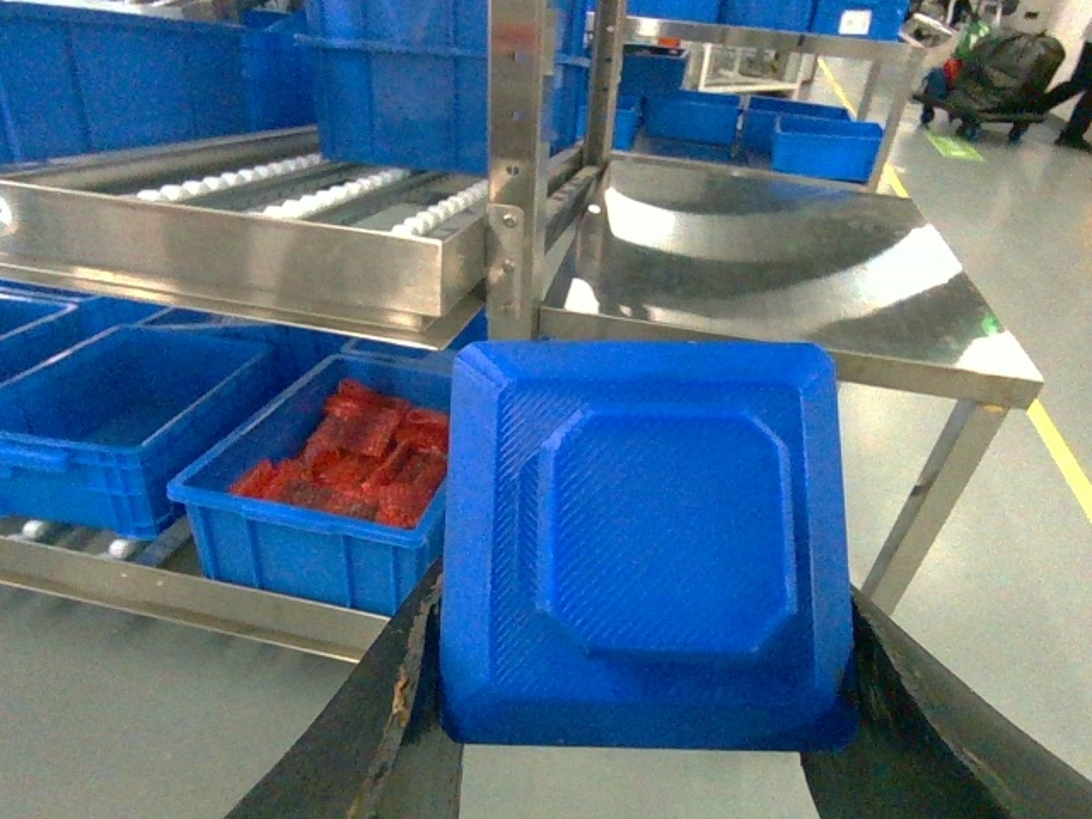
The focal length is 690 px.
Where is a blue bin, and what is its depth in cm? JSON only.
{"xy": [645, 567], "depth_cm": 7.0}
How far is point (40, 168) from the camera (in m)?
0.716
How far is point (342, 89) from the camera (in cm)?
100.8
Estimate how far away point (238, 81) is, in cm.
104.3
